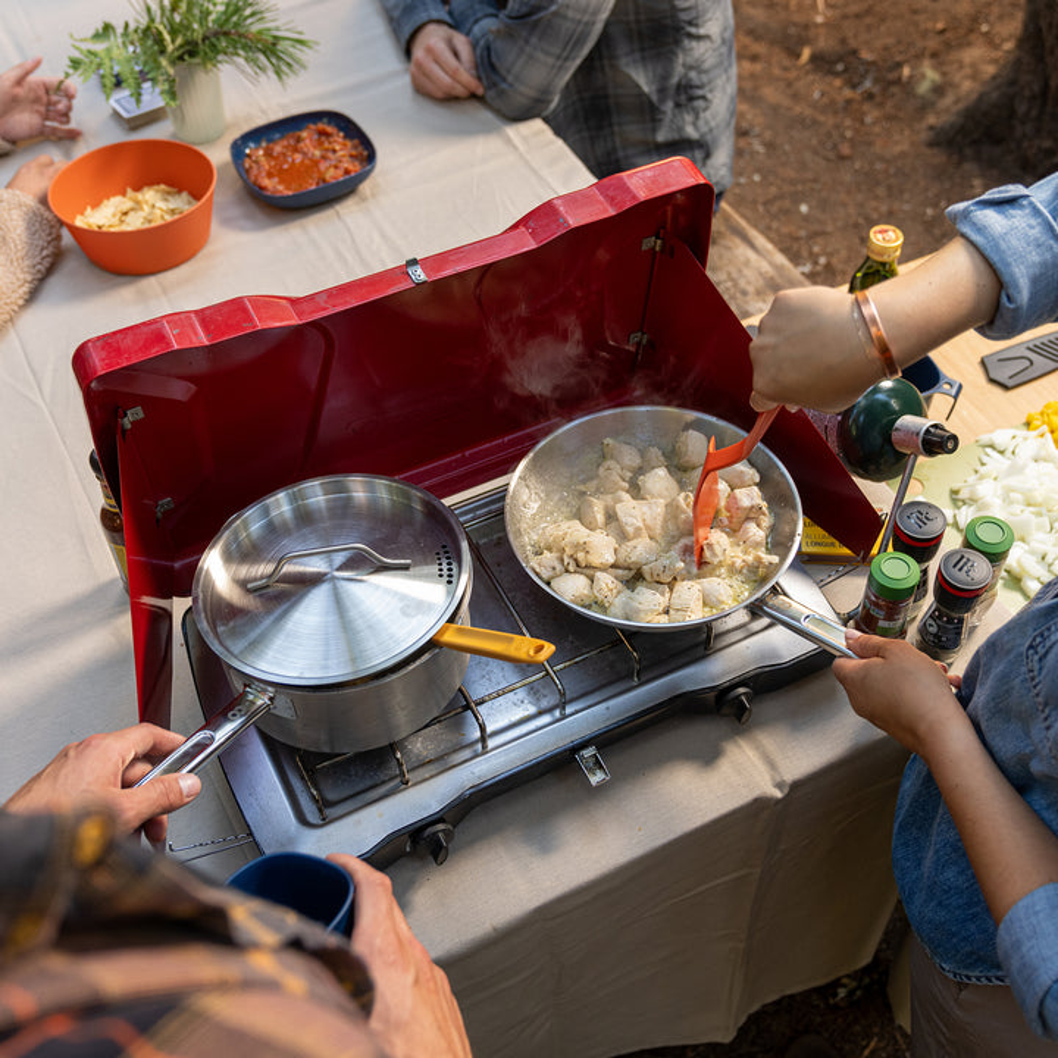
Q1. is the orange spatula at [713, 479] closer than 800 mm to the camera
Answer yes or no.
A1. no

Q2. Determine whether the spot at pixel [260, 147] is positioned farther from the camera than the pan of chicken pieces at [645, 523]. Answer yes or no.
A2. yes

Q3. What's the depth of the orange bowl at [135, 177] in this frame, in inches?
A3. 60.2 in

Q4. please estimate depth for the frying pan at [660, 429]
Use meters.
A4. 1.209 m

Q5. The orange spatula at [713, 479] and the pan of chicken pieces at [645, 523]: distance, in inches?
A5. 2.6 in

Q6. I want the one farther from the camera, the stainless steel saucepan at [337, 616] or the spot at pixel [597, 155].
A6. the spot at pixel [597, 155]

